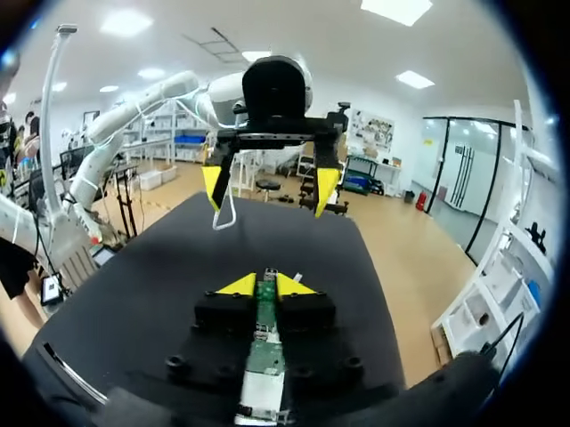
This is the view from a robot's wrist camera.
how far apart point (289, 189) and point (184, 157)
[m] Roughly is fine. 2.9 meters
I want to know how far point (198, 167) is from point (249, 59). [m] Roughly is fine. 2.6 meters
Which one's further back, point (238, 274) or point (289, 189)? Point (289, 189)
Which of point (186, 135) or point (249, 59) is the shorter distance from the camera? Point (249, 59)
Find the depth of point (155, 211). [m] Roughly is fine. 2.0 meters
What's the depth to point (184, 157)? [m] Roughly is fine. 4.3 meters
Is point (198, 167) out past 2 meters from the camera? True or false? True
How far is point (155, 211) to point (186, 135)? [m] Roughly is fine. 2.9 meters
